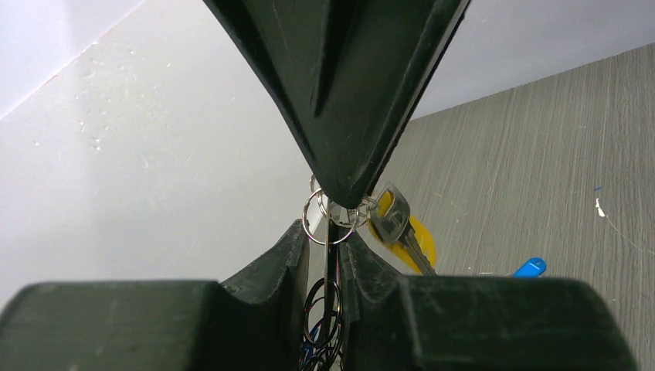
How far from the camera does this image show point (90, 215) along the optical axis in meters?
0.574

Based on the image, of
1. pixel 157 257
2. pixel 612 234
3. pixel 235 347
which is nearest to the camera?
pixel 235 347

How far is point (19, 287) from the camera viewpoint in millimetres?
515

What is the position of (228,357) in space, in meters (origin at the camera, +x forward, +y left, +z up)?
(0.040, 0.012, -0.021)

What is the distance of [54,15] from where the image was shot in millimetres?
568

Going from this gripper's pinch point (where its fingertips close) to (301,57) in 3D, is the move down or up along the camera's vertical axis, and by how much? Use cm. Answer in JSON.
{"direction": "up", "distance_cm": 5.0}

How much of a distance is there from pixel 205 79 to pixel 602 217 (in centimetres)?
71.9

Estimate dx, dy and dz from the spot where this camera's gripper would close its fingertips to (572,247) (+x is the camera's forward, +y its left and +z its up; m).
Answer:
(0.229, -0.284, -0.051)

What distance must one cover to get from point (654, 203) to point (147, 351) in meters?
0.484

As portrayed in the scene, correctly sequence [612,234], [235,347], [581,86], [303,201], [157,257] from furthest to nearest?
1. [303,201]
2. [157,257]
3. [581,86]
4. [612,234]
5. [235,347]

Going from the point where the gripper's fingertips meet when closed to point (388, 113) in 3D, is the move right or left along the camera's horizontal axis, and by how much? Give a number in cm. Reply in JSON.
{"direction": "right", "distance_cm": 1.8}

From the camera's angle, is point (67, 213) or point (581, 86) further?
point (67, 213)

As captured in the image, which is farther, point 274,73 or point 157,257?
point 157,257

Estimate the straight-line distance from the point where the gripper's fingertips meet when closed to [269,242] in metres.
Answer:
0.639

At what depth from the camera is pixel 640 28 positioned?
482mm

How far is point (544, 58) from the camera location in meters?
0.574

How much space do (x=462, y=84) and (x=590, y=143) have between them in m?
0.305

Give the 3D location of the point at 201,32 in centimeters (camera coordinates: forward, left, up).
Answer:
(71.7, 27.3, 33.5)

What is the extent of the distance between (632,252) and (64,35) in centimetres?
87.0

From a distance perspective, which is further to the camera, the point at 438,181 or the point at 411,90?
the point at 438,181

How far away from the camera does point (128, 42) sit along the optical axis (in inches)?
24.89

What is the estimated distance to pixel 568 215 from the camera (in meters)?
0.404

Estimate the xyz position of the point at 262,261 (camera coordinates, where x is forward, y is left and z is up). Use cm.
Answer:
(9.5, 1.9, -2.1)

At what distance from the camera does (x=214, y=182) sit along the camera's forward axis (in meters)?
0.706

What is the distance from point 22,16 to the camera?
0.543 meters

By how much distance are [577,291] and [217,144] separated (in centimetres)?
73.8
